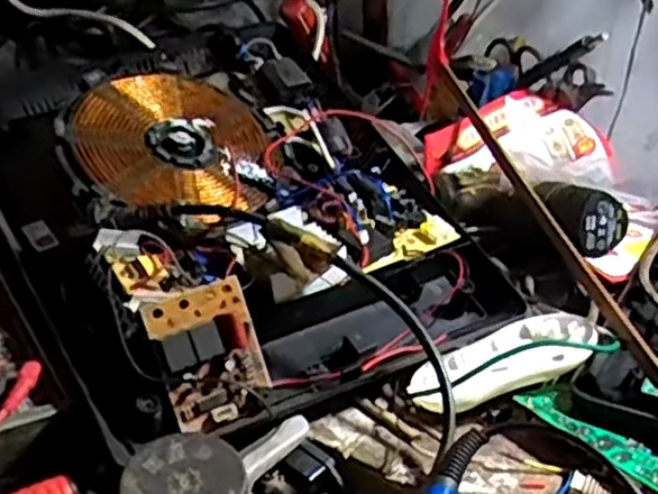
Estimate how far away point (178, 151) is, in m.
0.566
